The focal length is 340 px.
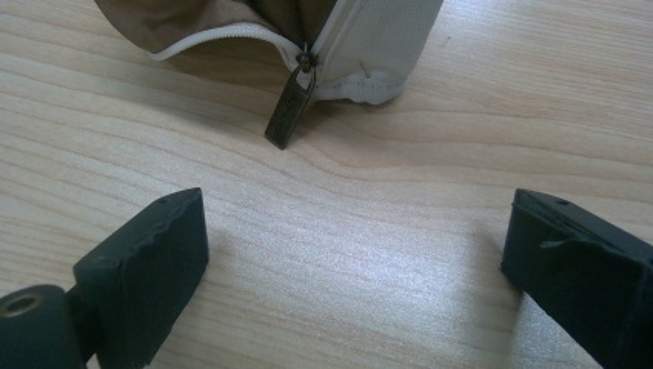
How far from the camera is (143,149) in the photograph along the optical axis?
118 mm

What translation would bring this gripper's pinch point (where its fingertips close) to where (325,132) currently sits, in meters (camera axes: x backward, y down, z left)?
(-0.008, -0.025, 0.009)

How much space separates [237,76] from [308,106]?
1.30 inches

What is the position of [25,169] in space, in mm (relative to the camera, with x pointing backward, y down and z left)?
(-115, -5, 104)

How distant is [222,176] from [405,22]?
74 millimetres

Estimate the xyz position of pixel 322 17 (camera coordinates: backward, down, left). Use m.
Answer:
(-0.094, -0.047, 0.001)

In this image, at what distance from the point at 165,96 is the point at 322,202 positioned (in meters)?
0.076

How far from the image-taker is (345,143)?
0.118 metres

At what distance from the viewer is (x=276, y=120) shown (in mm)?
116

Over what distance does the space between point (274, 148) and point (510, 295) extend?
0.285 ft

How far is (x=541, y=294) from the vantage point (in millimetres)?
75

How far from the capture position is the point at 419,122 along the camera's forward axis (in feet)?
0.402

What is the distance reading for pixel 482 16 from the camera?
0.149 meters

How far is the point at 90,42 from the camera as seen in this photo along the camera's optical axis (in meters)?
0.143

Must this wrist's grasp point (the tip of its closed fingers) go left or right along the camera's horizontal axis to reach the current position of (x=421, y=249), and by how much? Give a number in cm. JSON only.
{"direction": "right", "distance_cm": 2.0}

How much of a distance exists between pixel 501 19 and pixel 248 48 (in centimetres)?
11.2

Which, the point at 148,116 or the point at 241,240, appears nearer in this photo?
the point at 241,240

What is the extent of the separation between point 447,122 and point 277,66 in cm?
7.0

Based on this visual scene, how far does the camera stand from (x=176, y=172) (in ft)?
0.373

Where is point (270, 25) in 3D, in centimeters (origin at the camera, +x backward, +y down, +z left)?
(-9.5, -4.5, 1.6)

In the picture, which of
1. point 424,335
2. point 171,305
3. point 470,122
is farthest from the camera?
point 470,122

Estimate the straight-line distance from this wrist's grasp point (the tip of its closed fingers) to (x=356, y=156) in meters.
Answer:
0.017

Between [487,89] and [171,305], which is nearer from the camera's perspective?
[171,305]

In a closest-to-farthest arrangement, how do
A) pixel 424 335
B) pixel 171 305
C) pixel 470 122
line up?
pixel 171 305, pixel 424 335, pixel 470 122

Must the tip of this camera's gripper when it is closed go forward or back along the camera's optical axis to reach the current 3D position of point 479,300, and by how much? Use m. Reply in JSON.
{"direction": "back", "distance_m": 0.017}

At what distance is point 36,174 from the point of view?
114 mm
